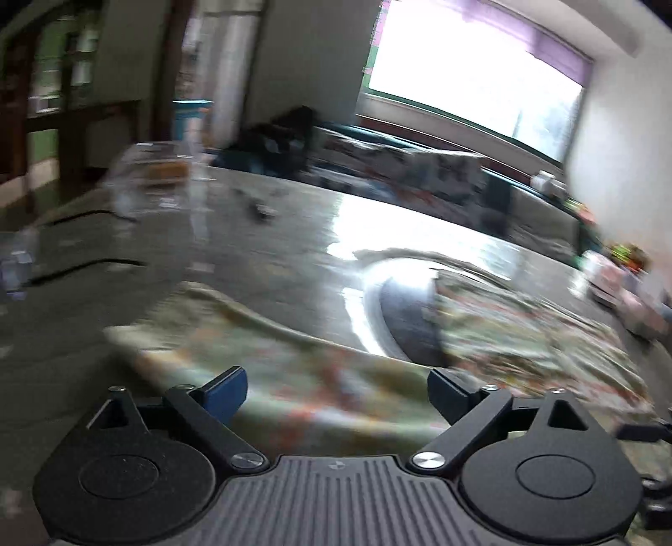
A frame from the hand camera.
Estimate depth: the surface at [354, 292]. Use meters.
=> The camera sees the surface at [354, 292] at a depth of 0.308m.
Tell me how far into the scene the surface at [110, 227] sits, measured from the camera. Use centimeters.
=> The camera sees the surface at [110, 227] at a depth of 30.1cm.
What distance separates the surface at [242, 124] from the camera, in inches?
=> Measured from the camera, the surface at [242, 124] is 74.2in away.
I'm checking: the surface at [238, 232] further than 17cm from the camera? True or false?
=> true
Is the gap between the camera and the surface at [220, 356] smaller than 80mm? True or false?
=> false
